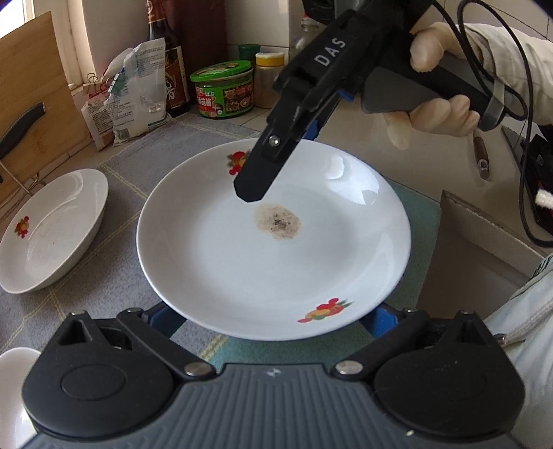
**By what amount is the jars @ (223, 90) deeper than pixel (411, 271), in millimetres? Digits only.**
150

**By what amount is pixel (153, 57) deeper than pixel (450, 84), in millimetres? Digits only.**
177

**By what amount is the stained plate @ (273, 238) deeper than pixel (169, 301), in millimetres? Digits only.**
63

